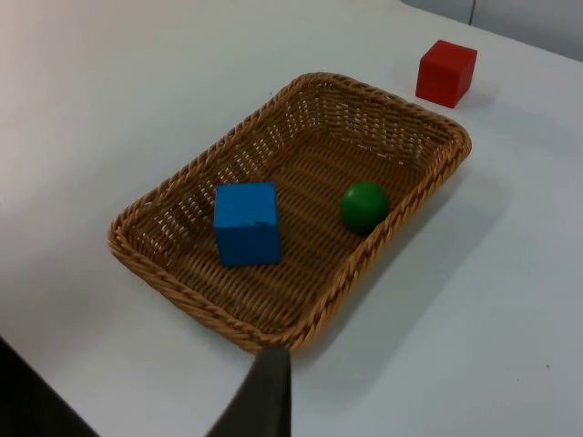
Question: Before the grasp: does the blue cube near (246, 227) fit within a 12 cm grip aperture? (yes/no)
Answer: yes

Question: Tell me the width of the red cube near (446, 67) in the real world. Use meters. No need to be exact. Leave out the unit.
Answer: 0.06

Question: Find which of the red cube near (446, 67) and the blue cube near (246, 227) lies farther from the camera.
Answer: red cube

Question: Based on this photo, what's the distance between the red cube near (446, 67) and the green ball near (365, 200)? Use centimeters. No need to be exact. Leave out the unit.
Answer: 23

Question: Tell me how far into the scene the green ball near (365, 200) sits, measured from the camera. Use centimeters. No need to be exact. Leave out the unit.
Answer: 47

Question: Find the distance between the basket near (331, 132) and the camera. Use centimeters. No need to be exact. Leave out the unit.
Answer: 59

